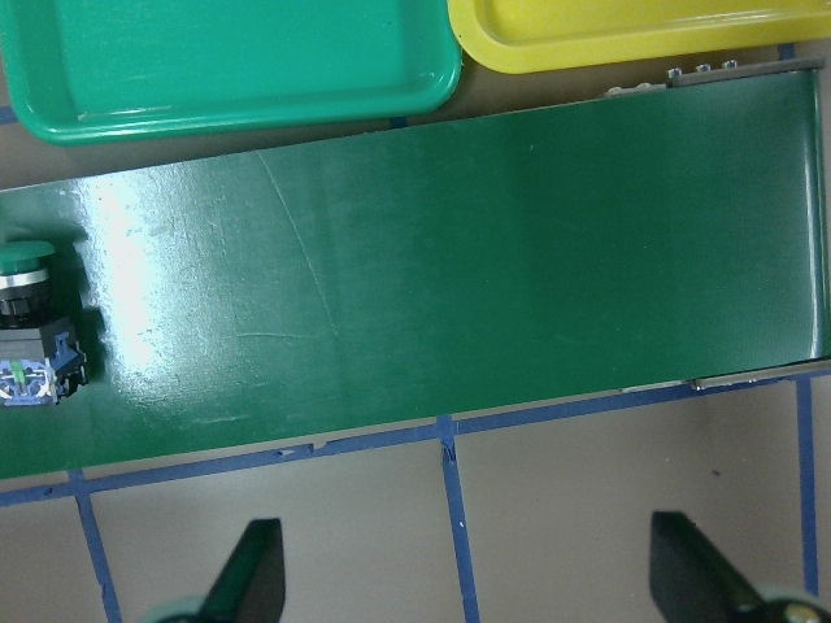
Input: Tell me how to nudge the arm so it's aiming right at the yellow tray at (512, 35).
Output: The move is 0.043m to the right and 0.197m up.
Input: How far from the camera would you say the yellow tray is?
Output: 0.355m or so.
